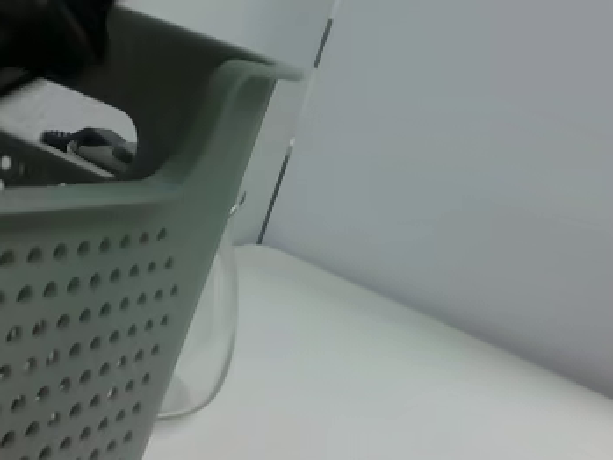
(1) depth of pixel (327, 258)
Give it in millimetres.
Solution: Approximately 936mm.
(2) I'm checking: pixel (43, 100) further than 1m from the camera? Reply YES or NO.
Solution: NO.
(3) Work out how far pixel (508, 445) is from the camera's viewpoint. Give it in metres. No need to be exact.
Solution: Approximately 0.65m.
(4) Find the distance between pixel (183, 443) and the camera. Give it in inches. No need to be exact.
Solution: Approximately 20in.
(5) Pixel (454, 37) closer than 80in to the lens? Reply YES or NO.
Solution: YES.
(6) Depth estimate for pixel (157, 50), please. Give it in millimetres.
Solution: Approximately 389mm.
